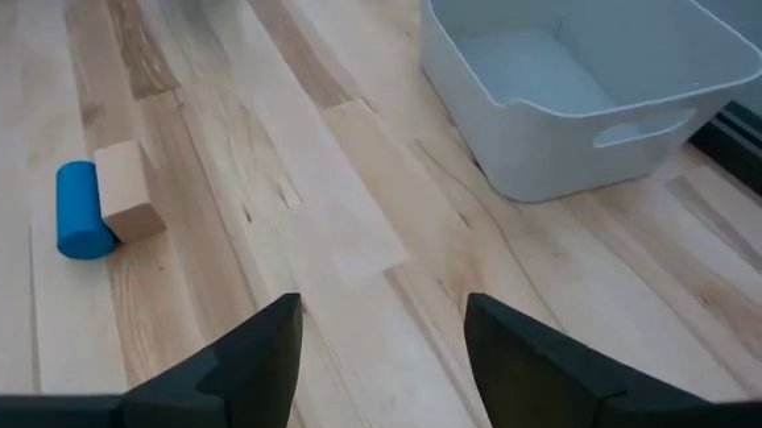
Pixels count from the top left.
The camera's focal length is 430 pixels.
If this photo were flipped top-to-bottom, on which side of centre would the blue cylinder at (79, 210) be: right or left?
left

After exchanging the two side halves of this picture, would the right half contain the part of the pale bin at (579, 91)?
no

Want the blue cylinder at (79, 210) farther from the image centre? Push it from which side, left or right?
right

